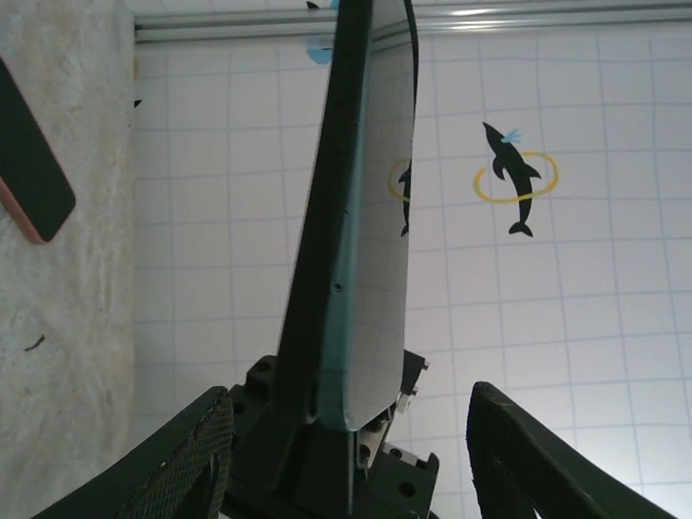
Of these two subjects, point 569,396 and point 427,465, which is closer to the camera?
point 427,465

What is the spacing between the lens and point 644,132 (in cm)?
66.9

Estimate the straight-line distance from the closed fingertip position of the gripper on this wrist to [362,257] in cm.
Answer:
3.6

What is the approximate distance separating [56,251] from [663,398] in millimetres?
825

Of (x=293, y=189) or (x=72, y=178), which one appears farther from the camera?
(x=293, y=189)

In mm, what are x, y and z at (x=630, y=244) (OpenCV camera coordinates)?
(446, -26, 654)

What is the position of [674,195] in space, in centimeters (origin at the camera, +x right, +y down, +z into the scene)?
(52.0, -10.5, 66.2)

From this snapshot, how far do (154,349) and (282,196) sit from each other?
0.297m

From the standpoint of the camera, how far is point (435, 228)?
25.54 inches

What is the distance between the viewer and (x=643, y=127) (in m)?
0.669

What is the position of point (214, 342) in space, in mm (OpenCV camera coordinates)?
(-192, 119, 625)

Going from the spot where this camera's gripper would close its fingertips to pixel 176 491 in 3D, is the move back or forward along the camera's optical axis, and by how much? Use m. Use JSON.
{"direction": "back", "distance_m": 0.029}

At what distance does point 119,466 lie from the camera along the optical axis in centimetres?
6.1

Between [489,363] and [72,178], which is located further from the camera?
[489,363]

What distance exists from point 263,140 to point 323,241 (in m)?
0.594

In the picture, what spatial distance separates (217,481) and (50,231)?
15.25 inches

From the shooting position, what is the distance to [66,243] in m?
0.418

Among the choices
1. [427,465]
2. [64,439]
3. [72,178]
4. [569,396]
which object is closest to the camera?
[427,465]

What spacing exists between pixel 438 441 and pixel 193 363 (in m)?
0.380

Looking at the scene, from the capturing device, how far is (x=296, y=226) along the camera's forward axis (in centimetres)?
64.3

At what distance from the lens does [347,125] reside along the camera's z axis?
9.9 centimetres

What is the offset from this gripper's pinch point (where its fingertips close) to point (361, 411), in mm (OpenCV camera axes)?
(3, 10, 25)

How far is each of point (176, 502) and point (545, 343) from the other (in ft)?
2.184

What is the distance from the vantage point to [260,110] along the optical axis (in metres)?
0.657

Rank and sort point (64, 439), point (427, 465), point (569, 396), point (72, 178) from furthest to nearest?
point (569, 396), point (72, 178), point (64, 439), point (427, 465)

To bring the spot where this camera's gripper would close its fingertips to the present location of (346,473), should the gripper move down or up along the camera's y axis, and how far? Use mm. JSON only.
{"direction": "down", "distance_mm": 37}

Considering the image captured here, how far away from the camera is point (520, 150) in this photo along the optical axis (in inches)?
26.05
